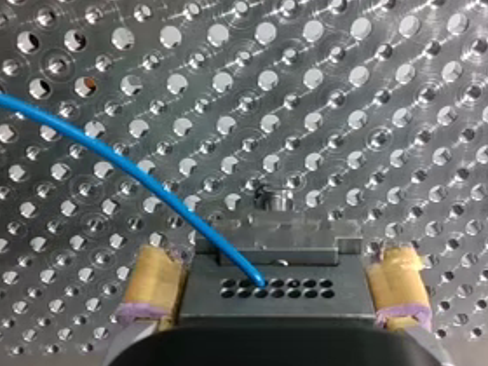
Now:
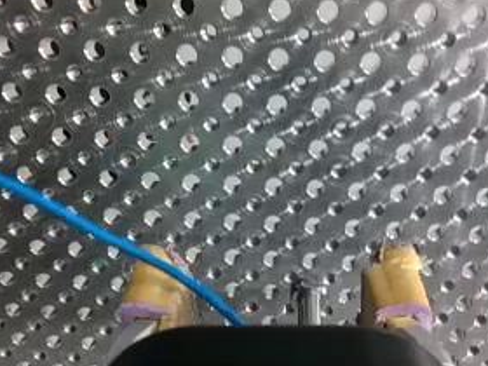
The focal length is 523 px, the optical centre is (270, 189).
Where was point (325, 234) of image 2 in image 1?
[327, 169]
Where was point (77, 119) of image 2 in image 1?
[53, 68]
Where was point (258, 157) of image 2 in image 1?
[251, 94]
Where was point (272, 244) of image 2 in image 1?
[273, 185]
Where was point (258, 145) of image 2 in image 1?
[251, 78]
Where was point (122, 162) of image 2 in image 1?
[107, 111]
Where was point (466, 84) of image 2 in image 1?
out of view
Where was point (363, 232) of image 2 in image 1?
[367, 164]
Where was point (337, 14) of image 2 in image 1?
out of view
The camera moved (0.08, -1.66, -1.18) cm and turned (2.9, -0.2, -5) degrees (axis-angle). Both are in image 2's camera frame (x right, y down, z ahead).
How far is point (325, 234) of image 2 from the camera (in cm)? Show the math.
In image 1: (327, 169)
Lens distortion: small
Corrected for the turn = (327, 169) rotated by (-2.9, 0.2, 5) degrees = (329, 201)
Shift in y = 201 - 234 = -33 px
Pixels from centre = 201 - 189 = 12 px
Depth = (focal length × move down - pixels from centre × move ahead) / shift = (523 × (-1.66) - 12 × (-1.18)) / (-33) = (-868.18 - (-14.16)) / (-33) = -854.02 / (-33) = 25.9 cm
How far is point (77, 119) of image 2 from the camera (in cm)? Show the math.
In image 1: (53, 68)
Lens distortion: small
Corrected for the turn = (53, 68) rotated by (-2.9, 0.2, 5) degrees = (68, 78)
Shift in y = 78 - 119 = -41 px
Pixels from centre = 78 - 189 = -111 px
Depth = (focal length × move down - pixels from centre × move ahead) / shift = (523 × (-1.66) - (-111) × (-1.18)) / (-41) = (-868.18 - 130.98) / (-41) = -999.16 / (-41) = 24.4 cm
